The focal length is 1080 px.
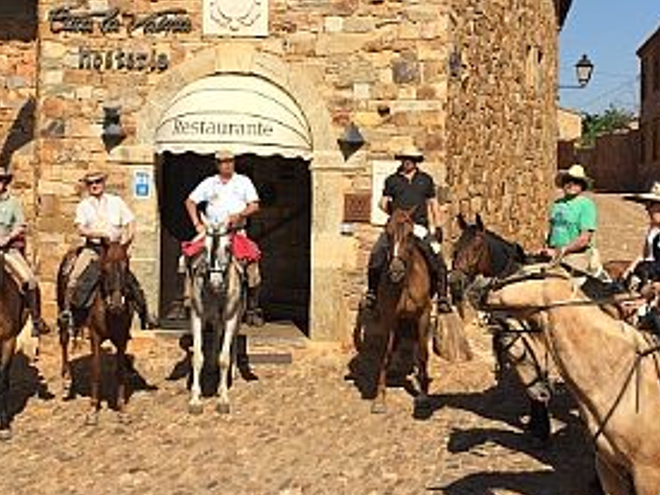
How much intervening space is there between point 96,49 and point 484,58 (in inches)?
199

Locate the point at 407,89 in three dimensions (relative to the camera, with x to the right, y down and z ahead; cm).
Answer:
(87, -179, 1227)

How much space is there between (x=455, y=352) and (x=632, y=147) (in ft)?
88.8

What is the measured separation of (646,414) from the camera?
19.8 feet

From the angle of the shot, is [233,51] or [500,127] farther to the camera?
[500,127]

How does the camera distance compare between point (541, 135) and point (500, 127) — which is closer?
point (500, 127)

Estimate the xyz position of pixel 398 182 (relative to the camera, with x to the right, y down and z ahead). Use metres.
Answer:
(0.66, -0.63, 10.58)

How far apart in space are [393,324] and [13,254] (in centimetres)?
365

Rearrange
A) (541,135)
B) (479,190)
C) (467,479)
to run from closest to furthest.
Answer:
(467,479)
(479,190)
(541,135)

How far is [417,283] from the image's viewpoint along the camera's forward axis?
10213mm

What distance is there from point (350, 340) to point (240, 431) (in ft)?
9.30

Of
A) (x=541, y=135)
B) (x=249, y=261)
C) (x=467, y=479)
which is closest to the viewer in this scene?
(x=467, y=479)

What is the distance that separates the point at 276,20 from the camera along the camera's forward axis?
12.3m

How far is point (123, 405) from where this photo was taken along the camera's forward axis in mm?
10307

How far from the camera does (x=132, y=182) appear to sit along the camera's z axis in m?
12.5

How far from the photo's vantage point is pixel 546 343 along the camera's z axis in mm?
6200

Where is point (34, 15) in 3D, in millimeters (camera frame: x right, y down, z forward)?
(-3751, -2944, 13387)

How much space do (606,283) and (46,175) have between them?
7.47 metres

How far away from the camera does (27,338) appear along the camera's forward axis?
41.7 feet

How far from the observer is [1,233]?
10.1 metres

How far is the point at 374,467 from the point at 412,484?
1.58ft

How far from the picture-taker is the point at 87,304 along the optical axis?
9905mm

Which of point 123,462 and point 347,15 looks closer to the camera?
point 123,462
